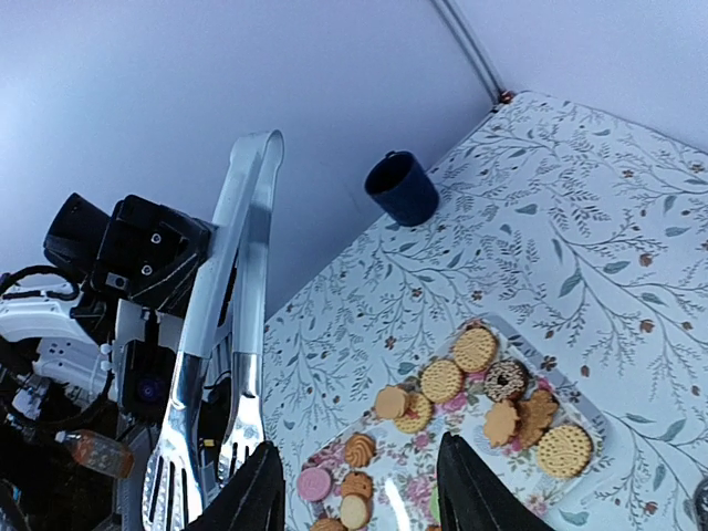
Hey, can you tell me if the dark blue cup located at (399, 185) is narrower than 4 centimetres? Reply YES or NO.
NO
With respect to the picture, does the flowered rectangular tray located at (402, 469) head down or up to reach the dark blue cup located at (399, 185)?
up
